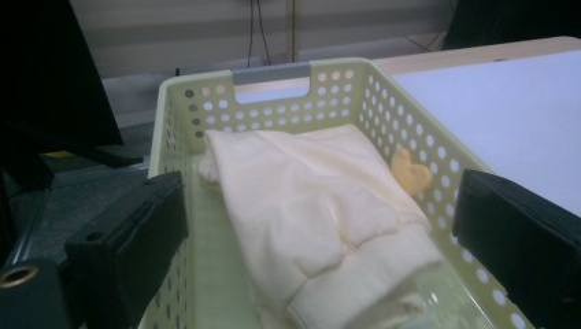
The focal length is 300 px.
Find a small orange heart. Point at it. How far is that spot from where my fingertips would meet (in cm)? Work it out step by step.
Where the fingertips would meet: pixel (316, 184), depth ≈ 11.4 cm
Small orange heart: pixel (410, 172), depth ≈ 23.8 cm
Ahead = object depth - fingertip depth = 23.8 - 11.4 = 12.4 cm
Right of the fingertips ≈ 8.6 cm
Down from the fingertips ≈ -0.2 cm
Straight-line distance = sqrt(ahead^2 + right^2 + down^2) = sqrt(12.4^2 + 8.6^2 + (-0.2)^2) = 15.1 cm
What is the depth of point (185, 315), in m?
0.190
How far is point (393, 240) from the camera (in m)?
0.176
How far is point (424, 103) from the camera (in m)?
0.403
